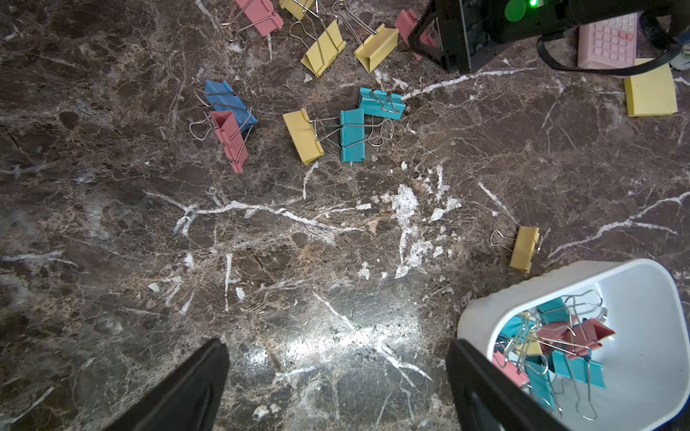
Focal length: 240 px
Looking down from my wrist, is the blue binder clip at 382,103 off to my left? No
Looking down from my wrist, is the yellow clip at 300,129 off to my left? Yes
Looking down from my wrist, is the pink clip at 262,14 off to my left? Yes
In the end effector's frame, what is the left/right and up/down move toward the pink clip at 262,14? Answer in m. The alignment correction needed for the pink clip at 262,14 in gripper coordinates is 0.076 m left and 0.148 m up.
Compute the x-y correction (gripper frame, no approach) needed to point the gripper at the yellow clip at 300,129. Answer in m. In the gripper's own frame, pointing the fingers straight at the yellow clip at 300,129 calls for a shift of 0.038 m left and 0.048 m up.
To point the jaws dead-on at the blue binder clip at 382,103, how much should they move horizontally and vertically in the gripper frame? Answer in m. It's 0.050 m right and 0.070 m up in the gripper's frame.
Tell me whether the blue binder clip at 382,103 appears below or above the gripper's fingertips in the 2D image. The blue binder clip at 382,103 appears above the gripper's fingertips in the 2D image.
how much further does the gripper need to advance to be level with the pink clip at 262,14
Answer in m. 0.244 m from the fingertips.
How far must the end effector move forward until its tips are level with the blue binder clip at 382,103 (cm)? It's 23.0 cm.
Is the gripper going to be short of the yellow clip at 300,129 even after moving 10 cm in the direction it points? Yes
